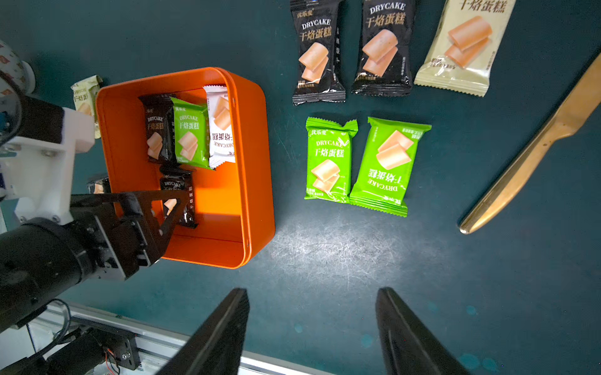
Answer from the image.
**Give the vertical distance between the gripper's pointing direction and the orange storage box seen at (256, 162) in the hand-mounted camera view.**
0.009 m up.

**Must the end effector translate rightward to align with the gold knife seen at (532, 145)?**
Yes.

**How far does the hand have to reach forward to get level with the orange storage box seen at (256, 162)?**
0.145 m.

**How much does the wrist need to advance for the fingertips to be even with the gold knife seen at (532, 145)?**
0.105 m.

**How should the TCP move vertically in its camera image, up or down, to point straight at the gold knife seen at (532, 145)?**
Up.

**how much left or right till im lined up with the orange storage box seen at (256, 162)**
0.055 m to the left.

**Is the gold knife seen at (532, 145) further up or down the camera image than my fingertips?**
Up.

